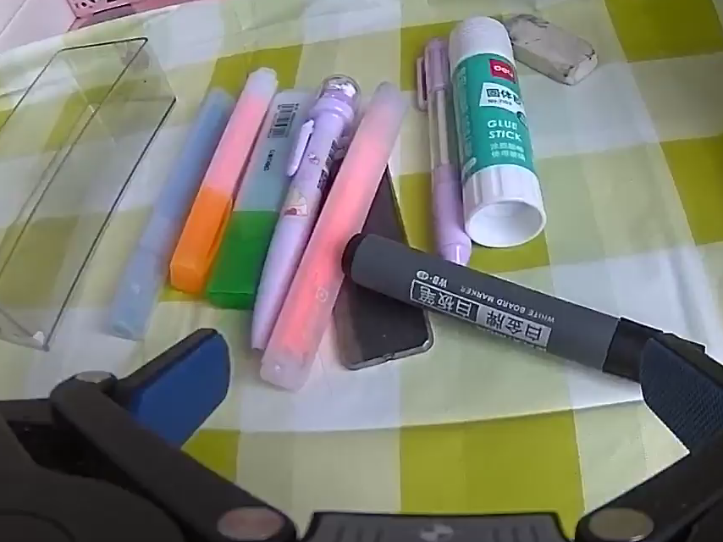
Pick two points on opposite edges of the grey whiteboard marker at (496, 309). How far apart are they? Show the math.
Real span: about 1.7 cm
Edges: (489, 332), (506, 281)
Apparent span = sqrt((506 - 489)^2 + (332 - 281)^2) = 54 px
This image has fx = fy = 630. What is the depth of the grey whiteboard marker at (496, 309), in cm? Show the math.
Distance = focal length * real span / apparent span = 630 * 1.7 / 54 = 19.8 cm
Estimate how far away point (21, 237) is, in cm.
28.2
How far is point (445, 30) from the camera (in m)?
0.336
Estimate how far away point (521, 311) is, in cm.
19.6
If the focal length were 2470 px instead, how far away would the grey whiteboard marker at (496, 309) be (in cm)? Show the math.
Distance = focal length * real span / apparent span = 2470 * 1.7 / 54 = 77.8 cm
